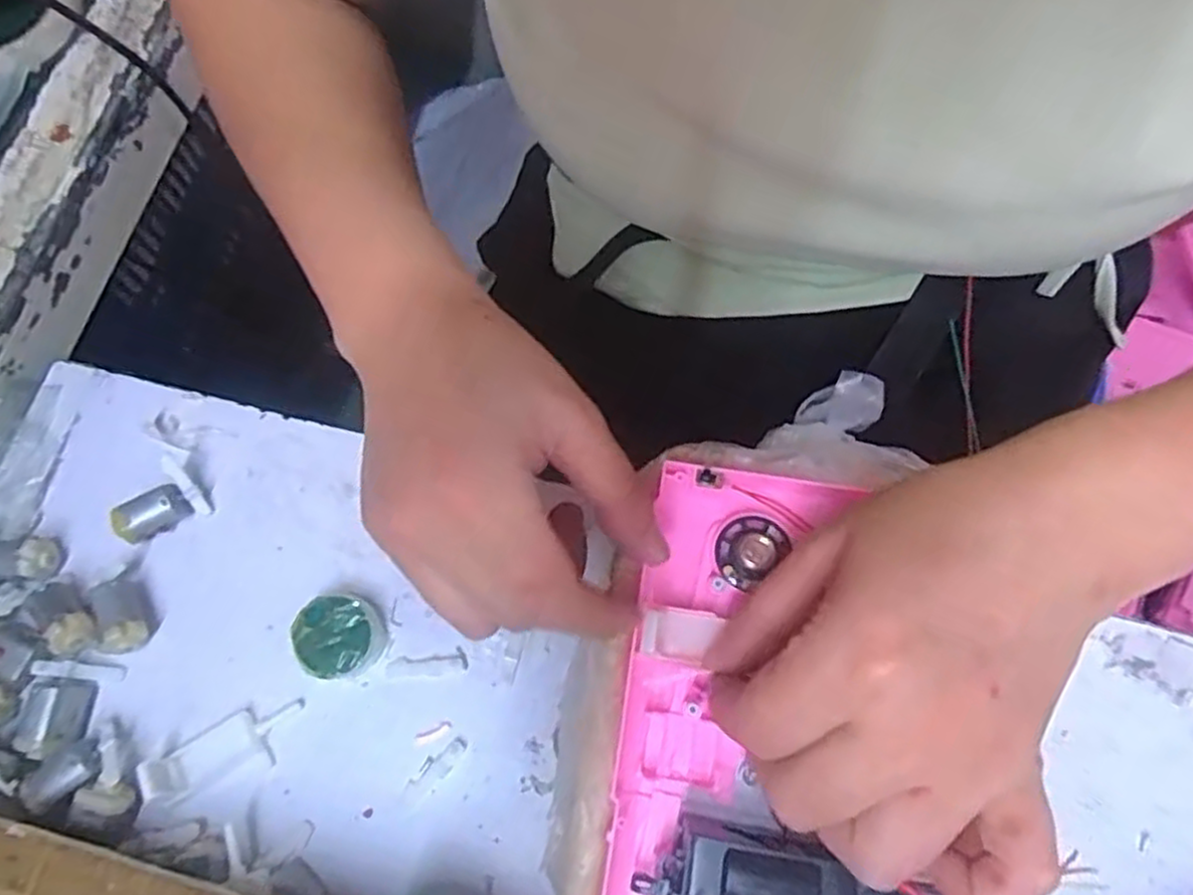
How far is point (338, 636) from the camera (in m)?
0.293
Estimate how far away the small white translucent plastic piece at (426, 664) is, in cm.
30.4
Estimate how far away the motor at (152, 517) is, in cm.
31.8
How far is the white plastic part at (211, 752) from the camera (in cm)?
29.2
